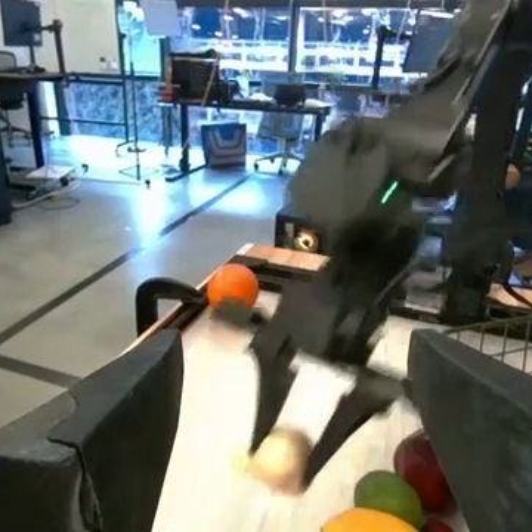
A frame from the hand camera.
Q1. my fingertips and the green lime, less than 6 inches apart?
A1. Nope.

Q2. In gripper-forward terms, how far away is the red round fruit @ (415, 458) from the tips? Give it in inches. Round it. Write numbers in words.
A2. Eight inches.

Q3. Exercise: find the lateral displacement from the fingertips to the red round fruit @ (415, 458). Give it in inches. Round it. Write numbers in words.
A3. Right: five inches.

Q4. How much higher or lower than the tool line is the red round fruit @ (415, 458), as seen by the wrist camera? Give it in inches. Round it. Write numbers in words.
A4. Down: nine inches.

